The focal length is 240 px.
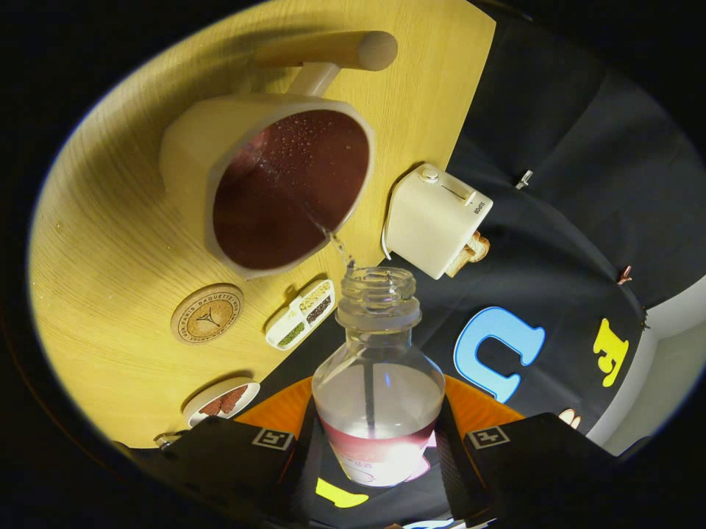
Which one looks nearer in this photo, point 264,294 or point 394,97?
point 394,97

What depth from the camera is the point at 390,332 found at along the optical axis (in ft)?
0.288

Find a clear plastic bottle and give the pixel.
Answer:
[377,367]

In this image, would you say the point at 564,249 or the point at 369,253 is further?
the point at 564,249

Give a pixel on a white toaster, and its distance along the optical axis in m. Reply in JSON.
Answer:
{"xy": [437, 218], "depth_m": 0.359}

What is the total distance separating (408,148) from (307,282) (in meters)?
0.301

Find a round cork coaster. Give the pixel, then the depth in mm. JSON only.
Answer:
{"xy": [207, 314], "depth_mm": 208}

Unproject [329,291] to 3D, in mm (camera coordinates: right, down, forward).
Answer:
(-42, 53, 414)

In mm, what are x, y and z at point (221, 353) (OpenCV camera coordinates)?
(-186, 137, 276)

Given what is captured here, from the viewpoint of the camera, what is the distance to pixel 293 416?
0.280 ft

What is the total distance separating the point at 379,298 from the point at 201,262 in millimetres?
168

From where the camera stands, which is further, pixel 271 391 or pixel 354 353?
pixel 271 391

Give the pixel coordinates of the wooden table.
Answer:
[104,242]

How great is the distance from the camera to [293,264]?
9.6 cm

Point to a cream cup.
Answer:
[185, 148]

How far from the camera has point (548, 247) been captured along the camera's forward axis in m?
0.734

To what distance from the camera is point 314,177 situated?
10.9 centimetres

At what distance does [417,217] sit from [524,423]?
1.215ft

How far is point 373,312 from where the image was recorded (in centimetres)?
8.9

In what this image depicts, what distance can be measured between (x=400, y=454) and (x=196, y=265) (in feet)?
0.695

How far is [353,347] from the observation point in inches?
3.76

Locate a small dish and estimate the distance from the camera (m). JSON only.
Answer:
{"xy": [222, 401], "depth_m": 0.291}

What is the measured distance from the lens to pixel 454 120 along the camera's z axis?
0.398m
